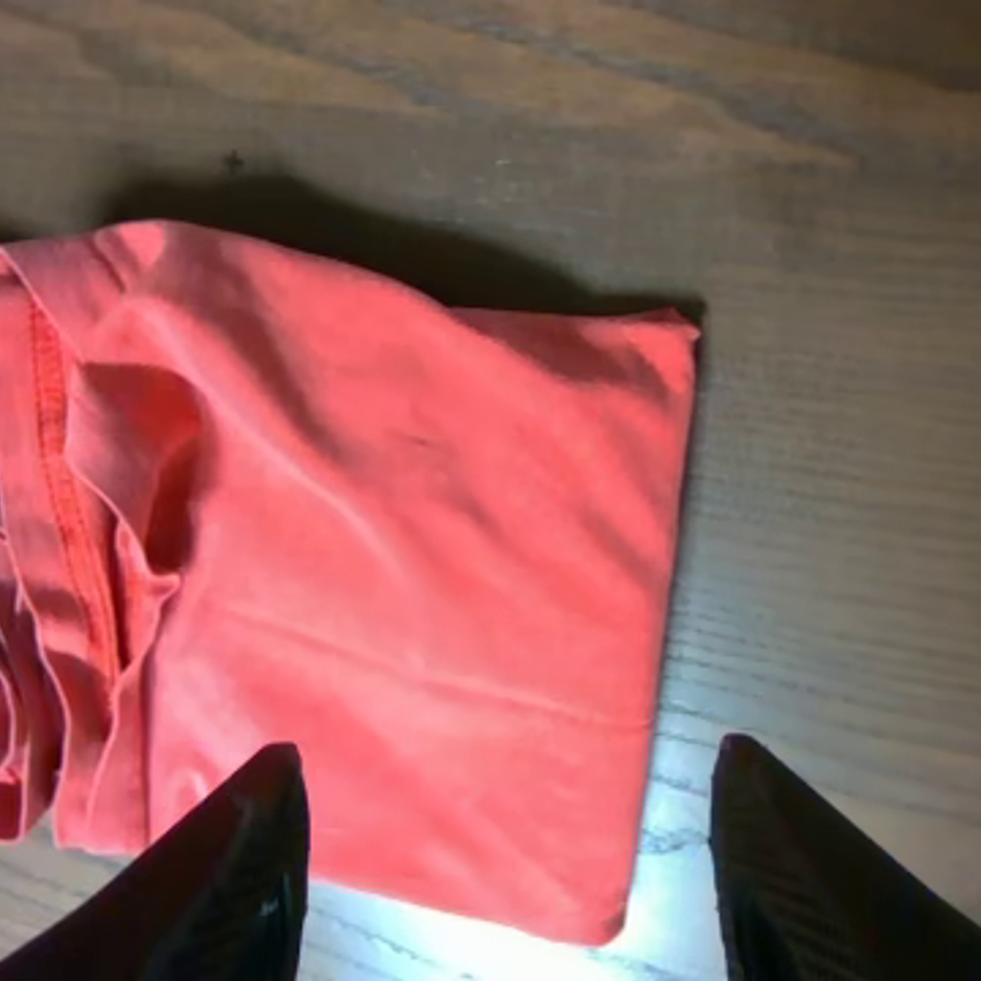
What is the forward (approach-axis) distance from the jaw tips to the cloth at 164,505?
~13.8 centimetres.

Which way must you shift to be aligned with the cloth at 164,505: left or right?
Left.

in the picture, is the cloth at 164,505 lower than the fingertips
No.

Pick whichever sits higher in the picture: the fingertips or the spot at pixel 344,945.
The fingertips.

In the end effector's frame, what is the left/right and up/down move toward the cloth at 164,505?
9.1 centimetres left; 3.0 centimetres down.

